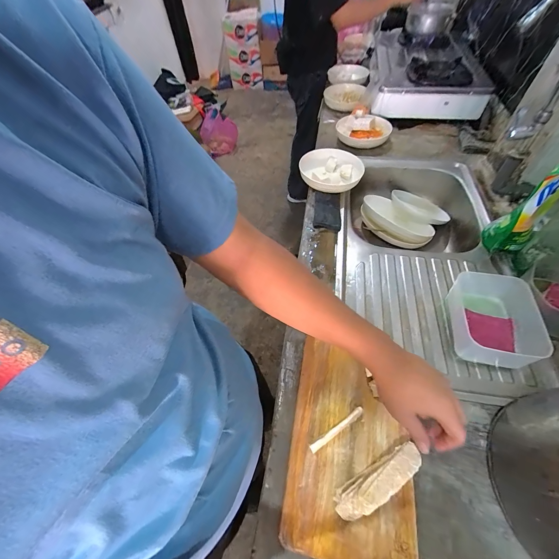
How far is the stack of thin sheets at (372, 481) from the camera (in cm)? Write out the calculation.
Opposite edges: (337, 514), (418, 450)
Physical size ≈ 14.2 cm
Size in pixels = √((418 − 337)² + (514 − 450)²) = 103 px
Focal length ≈ 270 px
Distance = focal length × physical size ÷ size in pixels = 270 × 14.2 ÷ 103 = 37.2 cm
